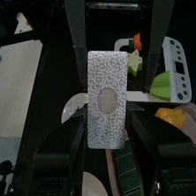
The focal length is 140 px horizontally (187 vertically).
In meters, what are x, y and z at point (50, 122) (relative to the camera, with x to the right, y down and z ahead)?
(-0.130, 0.049, 0.378)

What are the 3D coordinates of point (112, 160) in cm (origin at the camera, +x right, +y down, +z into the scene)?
(3.0, 9.8, 29.0)

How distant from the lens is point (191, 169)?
72 mm

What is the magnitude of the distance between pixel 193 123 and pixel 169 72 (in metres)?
0.10

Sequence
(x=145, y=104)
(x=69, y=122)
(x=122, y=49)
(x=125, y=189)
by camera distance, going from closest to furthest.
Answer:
(x=69, y=122)
(x=125, y=189)
(x=145, y=104)
(x=122, y=49)

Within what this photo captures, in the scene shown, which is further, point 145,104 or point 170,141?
point 145,104

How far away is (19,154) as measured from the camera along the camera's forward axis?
36.0 cm

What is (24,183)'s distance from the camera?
32.5 cm

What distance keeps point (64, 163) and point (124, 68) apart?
76mm

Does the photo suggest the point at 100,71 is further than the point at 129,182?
No

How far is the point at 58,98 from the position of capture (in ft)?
1.33

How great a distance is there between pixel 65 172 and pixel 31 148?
1.098 feet

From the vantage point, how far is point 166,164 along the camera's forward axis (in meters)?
0.07

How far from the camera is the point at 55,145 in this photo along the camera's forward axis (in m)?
0.08

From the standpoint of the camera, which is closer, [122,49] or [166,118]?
[166,118]

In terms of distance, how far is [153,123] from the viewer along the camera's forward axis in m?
0.09

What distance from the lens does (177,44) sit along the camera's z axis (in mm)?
362

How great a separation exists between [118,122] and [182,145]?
2.24 inches

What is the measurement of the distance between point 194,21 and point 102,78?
459 mm

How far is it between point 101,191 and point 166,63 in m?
0.27

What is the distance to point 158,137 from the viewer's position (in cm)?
7.9

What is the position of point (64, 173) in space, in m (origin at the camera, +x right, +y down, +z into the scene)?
(-0.017, 0.029, 0.071)

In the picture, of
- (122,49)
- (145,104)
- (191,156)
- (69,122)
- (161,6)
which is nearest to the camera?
(191,156)
